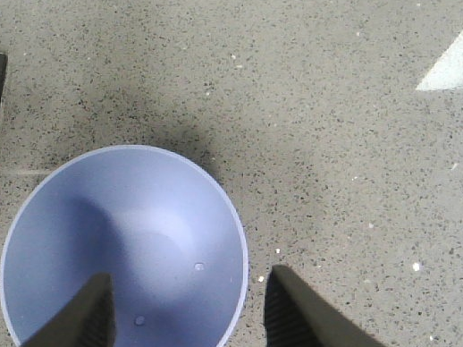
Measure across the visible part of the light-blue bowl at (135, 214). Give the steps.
Physical span: about 14.6 cm
Edge pixels: (25, 202), (229, 333)
Apparent span = sqrt((229 - 25)^2 + (333 - 202)^2) = 242 px
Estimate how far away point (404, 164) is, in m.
0.335
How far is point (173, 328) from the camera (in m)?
0.290
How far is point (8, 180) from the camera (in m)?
0.358
